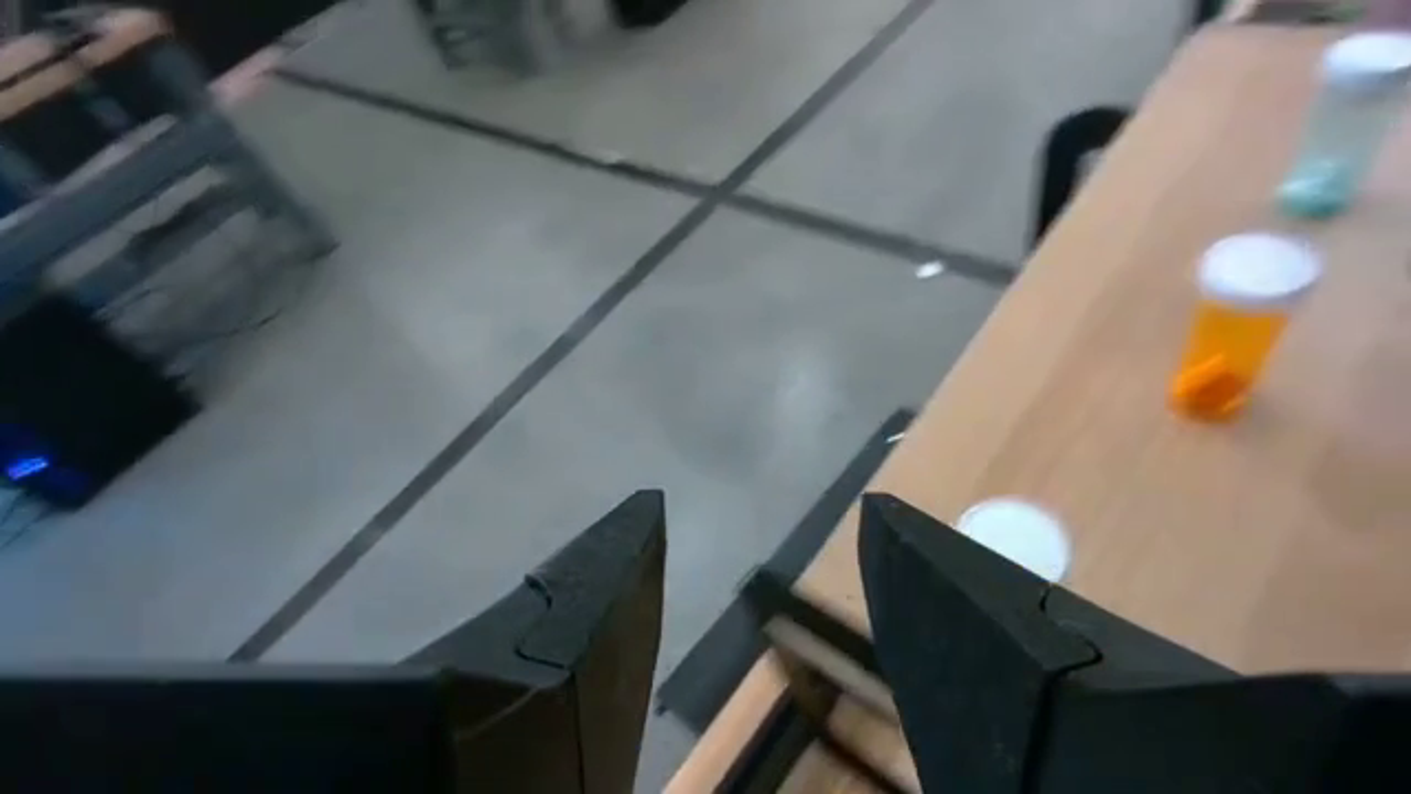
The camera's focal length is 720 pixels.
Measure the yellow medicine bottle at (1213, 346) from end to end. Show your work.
True span ≈ 6.6 cm
Edges: (1177, 409), (1279, 236)
Span in pixels = √((1279 - 1177)² + (409 - 236)²) = 201 px
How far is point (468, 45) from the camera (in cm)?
336.0
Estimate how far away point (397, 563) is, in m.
1.610
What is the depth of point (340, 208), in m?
2.755
